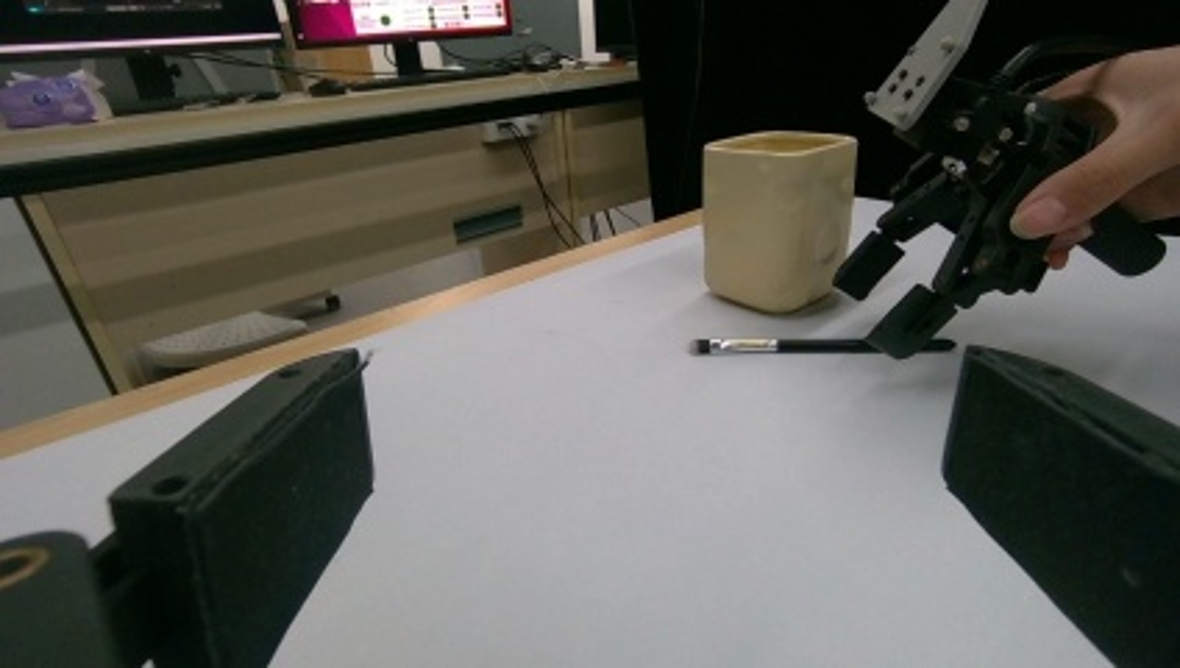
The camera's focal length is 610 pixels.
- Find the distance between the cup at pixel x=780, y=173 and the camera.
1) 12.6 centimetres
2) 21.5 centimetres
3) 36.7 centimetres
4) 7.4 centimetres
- 3
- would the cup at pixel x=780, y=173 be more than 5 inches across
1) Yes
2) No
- 2
